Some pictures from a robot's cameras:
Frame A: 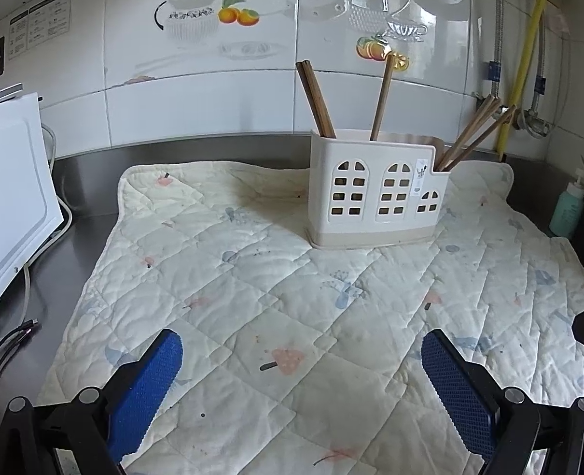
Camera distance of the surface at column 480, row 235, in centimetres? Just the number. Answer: 42.5
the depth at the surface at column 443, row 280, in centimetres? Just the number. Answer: 32.4
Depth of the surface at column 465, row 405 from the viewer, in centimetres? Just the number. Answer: 6.6
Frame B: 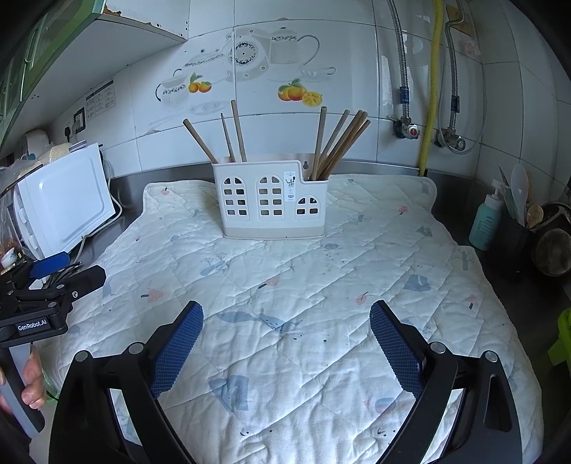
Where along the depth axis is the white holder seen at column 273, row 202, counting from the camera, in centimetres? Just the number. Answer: 36.1
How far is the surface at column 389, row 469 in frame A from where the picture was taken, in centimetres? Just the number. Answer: 14.8
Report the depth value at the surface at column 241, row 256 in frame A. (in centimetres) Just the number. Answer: 35.8
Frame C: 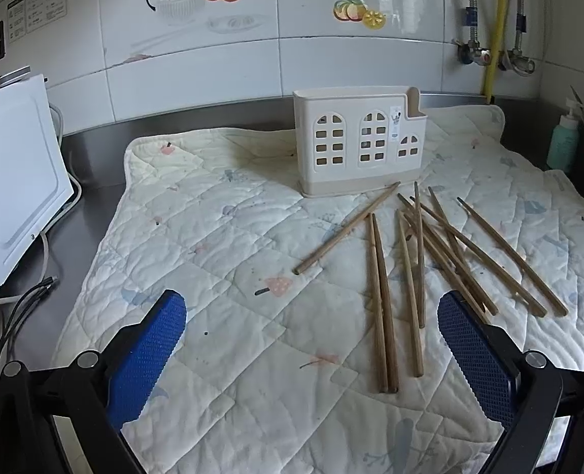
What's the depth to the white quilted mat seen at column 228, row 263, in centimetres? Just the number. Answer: 33.2
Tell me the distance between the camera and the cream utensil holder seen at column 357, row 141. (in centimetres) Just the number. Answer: 39.8
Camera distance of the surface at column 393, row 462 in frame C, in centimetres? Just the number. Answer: 15.7
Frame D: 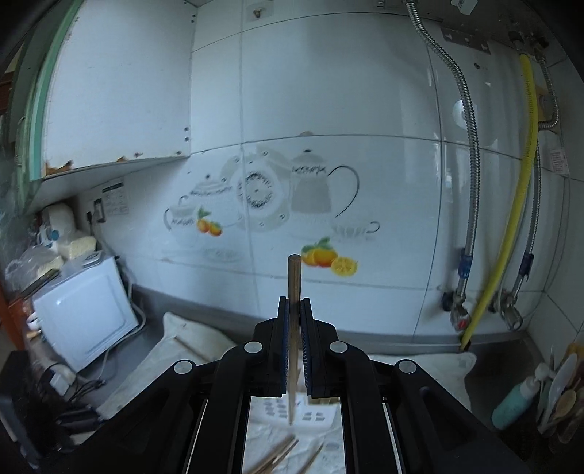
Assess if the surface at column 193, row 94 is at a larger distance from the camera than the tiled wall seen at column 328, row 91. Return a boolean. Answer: True
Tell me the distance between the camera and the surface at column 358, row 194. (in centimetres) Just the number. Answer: 32.9
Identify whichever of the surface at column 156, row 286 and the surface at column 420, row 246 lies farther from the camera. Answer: surface at column 156, row 286
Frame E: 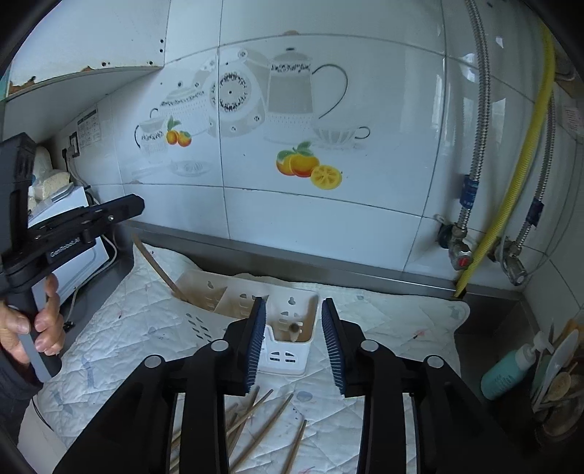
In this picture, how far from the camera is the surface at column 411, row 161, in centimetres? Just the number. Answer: 26.2
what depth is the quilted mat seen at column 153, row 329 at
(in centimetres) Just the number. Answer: 36.3
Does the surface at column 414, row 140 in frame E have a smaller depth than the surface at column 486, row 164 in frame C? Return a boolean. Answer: True
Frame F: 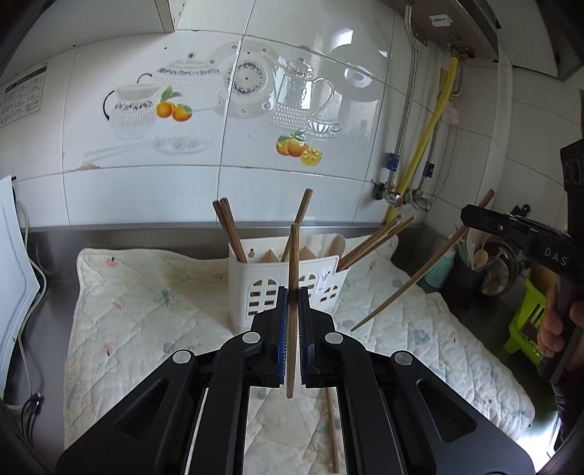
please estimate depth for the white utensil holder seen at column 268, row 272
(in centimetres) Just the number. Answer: 27.9
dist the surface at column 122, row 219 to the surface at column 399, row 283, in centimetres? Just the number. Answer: 65.4
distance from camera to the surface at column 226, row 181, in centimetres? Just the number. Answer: 38.9
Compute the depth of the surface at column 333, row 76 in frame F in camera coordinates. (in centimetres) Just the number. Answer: 36.1
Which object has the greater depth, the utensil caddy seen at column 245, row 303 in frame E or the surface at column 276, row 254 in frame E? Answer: surface at column 276, row 254 in frame E
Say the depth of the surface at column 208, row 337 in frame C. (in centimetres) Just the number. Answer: 25.3
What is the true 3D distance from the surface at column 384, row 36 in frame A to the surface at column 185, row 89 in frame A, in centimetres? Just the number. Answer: 34.3
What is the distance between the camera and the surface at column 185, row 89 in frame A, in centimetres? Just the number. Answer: 42.1
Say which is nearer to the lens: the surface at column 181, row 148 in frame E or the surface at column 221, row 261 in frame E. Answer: surface at column 181, row 148 in frame E
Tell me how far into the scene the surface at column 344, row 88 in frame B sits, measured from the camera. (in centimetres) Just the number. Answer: 38.7
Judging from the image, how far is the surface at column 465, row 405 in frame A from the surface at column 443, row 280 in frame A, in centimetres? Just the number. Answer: 29.0
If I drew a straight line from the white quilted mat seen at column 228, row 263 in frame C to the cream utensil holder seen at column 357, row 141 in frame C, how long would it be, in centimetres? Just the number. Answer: 23.0
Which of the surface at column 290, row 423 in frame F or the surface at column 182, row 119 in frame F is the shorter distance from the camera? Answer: surface at column 290, row 423 in frame F
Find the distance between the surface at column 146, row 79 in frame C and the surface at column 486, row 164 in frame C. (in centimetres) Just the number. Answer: 65.7
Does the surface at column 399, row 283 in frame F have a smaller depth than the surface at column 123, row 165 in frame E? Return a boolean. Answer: False
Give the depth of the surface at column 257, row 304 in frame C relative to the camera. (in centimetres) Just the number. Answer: 28.4
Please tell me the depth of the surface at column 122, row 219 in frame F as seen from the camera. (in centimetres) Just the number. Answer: 33.2
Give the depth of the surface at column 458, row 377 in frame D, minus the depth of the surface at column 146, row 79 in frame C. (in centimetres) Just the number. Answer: -13.7
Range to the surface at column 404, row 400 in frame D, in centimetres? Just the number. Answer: 5.2
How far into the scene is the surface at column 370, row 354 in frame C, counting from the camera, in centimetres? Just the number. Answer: 23.1
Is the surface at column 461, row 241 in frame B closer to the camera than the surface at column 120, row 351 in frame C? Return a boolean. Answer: False
